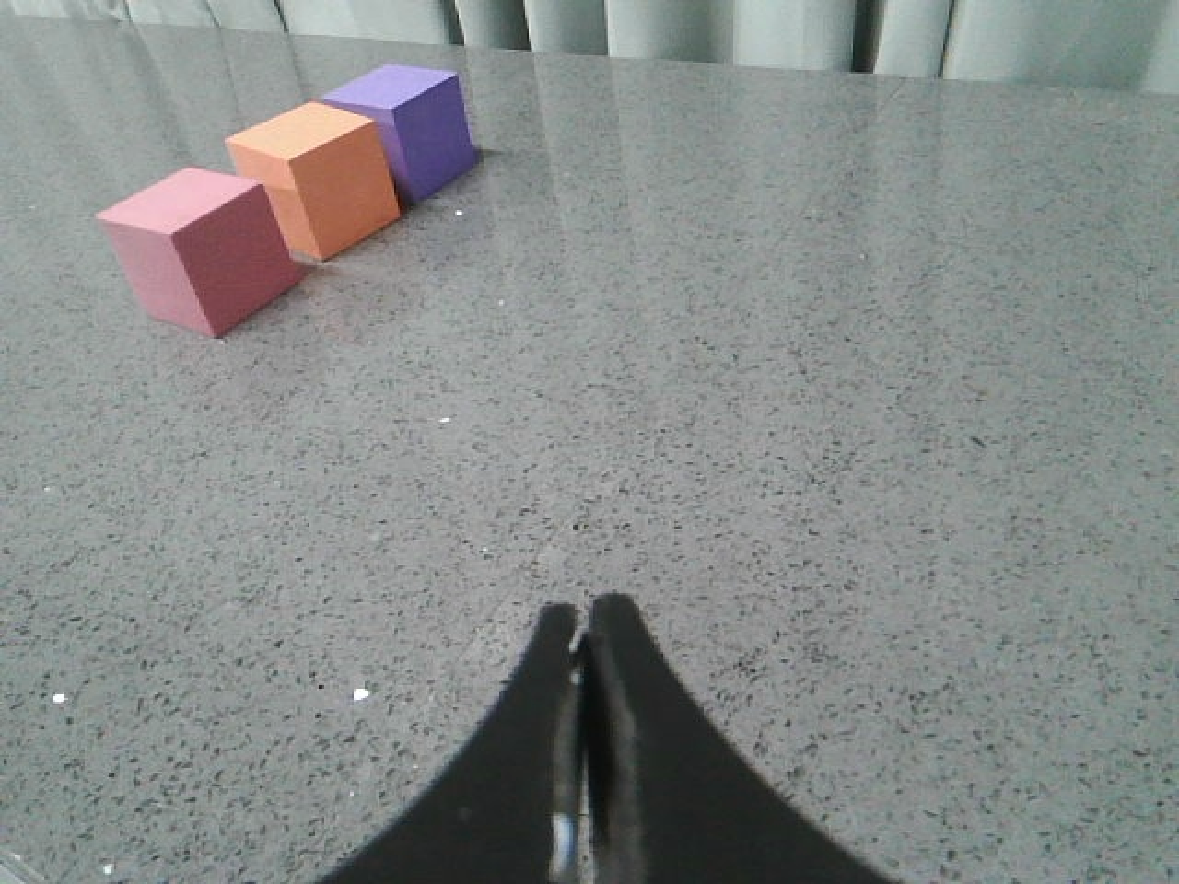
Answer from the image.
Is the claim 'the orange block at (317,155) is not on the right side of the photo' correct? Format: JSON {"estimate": "yes"}
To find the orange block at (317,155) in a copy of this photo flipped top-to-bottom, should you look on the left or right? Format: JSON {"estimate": "left"}
